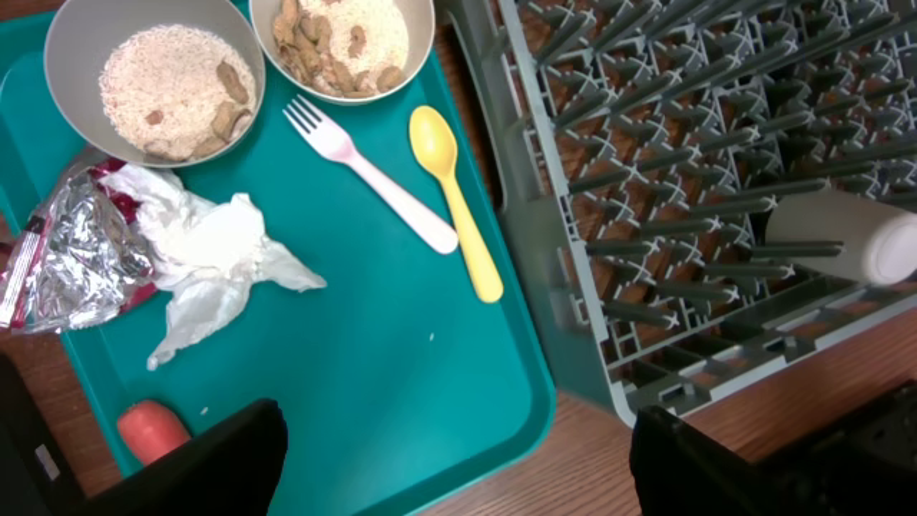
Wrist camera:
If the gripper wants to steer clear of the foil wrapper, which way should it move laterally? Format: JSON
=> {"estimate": "right"}
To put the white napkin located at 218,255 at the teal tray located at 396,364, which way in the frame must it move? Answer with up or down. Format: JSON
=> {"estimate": "down"}
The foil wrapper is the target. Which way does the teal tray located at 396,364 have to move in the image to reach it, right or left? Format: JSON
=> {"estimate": "left"}
